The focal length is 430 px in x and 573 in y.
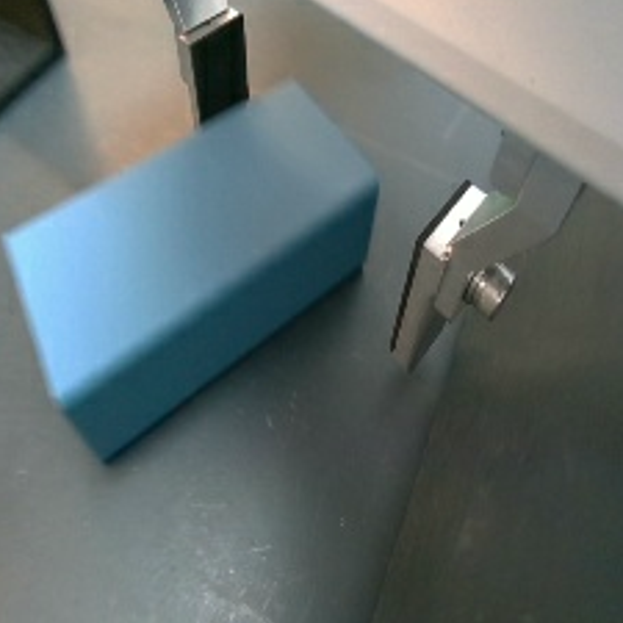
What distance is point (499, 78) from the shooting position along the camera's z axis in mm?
64

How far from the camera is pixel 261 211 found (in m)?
0.125

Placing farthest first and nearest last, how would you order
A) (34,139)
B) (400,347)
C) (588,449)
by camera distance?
(34,139), (400,347), (588,449)

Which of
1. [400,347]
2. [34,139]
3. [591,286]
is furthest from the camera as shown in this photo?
[34,139]

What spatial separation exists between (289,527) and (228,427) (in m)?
0.029

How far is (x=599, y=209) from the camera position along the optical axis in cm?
12.7

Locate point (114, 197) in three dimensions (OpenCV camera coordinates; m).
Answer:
(-0.059, -0.026, 0.126)

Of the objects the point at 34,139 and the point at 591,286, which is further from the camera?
the point at 34,139

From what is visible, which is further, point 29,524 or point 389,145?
point 389,145

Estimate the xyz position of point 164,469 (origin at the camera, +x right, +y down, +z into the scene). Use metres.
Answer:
(-0.043, 0.035, 0.124)

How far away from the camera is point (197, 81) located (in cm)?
15.7

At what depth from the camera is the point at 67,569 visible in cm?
11.1

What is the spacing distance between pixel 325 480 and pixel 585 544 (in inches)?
2.50

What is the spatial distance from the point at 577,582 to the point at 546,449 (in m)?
0.023

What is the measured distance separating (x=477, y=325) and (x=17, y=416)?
0.143 metres

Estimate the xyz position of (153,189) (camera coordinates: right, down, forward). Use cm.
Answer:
(-4.8, -2.8, 12.8)

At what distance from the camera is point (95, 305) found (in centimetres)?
10.9

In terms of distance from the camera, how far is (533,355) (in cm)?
11.4

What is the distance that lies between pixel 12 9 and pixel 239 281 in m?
0.178

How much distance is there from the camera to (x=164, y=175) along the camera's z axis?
0.131 meters

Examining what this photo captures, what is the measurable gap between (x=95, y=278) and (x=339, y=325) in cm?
7.6

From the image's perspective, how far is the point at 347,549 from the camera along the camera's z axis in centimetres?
11.7

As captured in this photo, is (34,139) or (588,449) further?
(34,139)
